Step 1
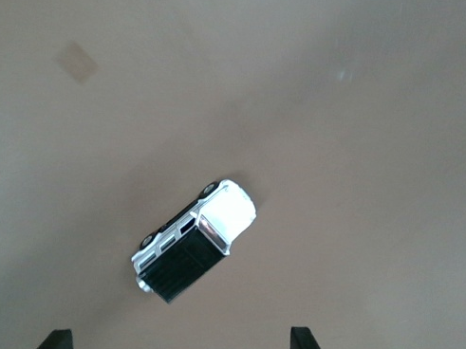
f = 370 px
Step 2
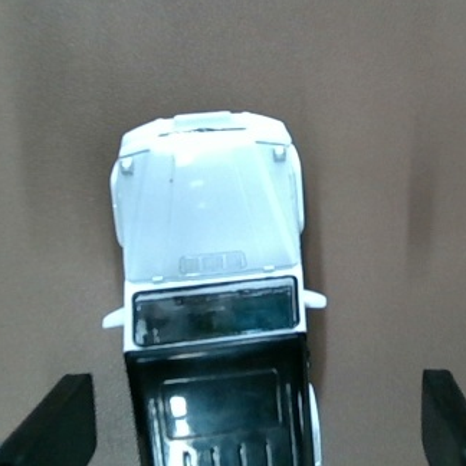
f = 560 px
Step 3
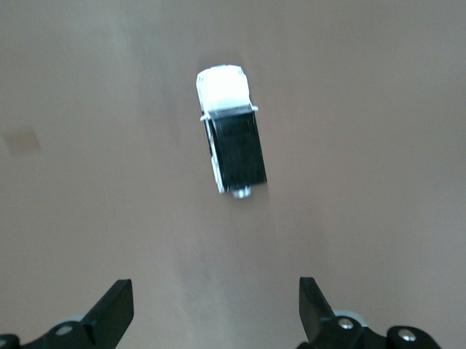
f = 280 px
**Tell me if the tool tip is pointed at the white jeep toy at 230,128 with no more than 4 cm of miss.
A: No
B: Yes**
A

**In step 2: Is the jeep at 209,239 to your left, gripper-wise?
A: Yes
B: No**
A

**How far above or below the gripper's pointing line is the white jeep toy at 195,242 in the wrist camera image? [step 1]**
Up by 0.6 cm

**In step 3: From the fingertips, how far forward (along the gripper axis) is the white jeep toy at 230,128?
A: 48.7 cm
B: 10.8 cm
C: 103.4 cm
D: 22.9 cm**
B

